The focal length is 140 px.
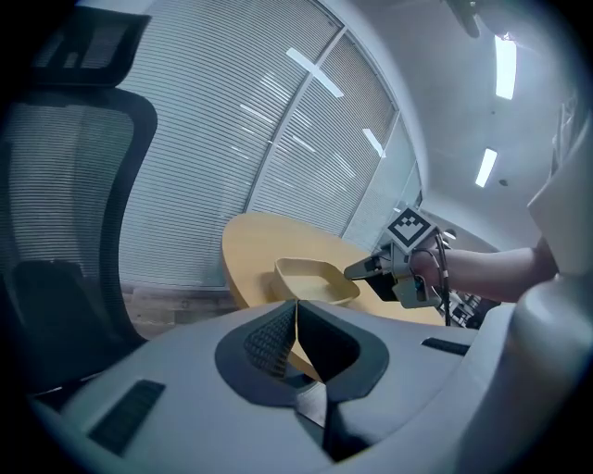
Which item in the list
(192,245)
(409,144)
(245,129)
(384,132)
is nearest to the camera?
(245,129)

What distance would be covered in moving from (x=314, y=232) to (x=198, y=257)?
85.2cm

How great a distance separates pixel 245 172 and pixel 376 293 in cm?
91.3

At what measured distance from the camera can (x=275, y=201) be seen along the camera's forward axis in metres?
1.014

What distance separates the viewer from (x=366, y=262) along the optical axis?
25.8 centimetres

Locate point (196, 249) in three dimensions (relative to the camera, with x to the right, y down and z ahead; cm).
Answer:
(-70.9, 9.4, 86.1)

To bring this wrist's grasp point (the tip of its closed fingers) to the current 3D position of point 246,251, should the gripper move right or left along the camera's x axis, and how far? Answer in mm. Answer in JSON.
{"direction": "left", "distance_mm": 143}

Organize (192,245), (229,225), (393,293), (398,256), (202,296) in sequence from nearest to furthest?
(398,256), (393,293), (229,225), (192,245), (202,296)

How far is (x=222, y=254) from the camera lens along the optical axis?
0.990 feet

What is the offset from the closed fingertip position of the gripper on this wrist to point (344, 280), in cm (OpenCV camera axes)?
(10.6, 5.6, 21.3)

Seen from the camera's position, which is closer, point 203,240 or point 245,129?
point 245,129

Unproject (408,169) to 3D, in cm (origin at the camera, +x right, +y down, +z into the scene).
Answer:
(207.9, -125.2, 208.0)

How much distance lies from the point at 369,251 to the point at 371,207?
1.067 meters

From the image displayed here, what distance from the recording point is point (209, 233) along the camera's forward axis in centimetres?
87.0

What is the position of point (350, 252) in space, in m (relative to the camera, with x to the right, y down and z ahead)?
(0.329, 0.099, 0.831)

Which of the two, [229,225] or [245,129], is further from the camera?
[245,129]

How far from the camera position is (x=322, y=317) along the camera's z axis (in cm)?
8.2

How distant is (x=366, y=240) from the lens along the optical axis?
2235 mm

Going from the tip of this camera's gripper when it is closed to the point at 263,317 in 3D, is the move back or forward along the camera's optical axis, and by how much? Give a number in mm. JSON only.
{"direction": "back", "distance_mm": 28}

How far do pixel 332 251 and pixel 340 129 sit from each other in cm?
107.0

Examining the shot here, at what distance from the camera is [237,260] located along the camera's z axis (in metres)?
0.301

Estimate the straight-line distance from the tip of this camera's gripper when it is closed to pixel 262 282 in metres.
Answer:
0.184

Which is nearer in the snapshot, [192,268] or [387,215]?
[192,268]

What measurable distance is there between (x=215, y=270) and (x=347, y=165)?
1531mm

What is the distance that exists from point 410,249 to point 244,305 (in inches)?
11.36

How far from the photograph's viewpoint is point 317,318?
84 millimetres

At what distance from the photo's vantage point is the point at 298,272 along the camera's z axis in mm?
324
